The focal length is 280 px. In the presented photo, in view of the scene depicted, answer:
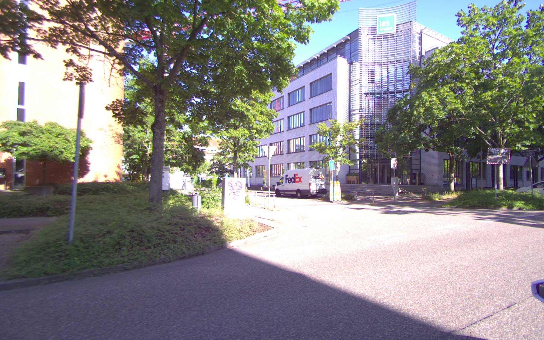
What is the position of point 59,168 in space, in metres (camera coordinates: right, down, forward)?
(-14.04, -0.11, 18.55)

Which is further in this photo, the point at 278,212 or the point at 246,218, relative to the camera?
the point at 278,212

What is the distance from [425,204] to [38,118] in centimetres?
2476

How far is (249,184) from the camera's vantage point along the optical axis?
149ft

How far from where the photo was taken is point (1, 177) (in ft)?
56.1

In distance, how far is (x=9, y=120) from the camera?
14.7 metres

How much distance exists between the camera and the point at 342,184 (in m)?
31.3

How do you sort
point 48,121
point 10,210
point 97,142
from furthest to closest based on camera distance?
point 97,142
point 48,121
point 10,210

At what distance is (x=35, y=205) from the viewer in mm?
9747

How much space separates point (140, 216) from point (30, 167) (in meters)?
17.3

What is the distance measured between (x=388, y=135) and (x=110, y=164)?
67.4 feet

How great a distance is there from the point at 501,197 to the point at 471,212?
290 inches

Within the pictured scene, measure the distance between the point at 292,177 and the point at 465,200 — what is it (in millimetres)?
14148

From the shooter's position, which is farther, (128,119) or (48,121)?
(48,121)

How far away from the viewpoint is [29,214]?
29.9ft

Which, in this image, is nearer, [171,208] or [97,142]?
[171,208]

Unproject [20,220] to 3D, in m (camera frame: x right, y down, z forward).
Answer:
(-7.13, 1.37, 7.94)

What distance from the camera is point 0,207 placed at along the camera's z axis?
9201 millimetres

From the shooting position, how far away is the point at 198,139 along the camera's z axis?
84.4 feet

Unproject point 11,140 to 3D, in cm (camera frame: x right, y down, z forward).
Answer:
(-1364, -148, 1475)

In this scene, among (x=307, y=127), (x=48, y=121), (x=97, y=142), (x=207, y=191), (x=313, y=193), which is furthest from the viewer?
(x=307, y=127)

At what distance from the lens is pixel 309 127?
1515 inches

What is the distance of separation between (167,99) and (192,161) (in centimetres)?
1432
